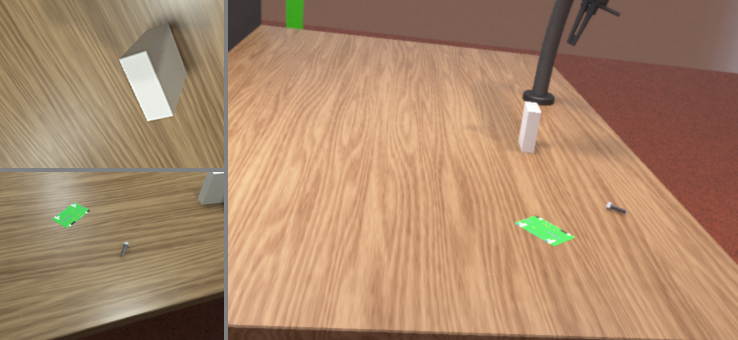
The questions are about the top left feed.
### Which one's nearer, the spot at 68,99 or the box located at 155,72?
the box located at 155,72

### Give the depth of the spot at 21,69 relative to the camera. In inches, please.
16.2 inches

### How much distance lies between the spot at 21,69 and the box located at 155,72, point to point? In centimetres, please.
24.6 centimetres

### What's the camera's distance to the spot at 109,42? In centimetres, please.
33.8 centimetres

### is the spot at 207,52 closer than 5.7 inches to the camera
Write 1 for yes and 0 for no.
0

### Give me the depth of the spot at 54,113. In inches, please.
16.9 inches

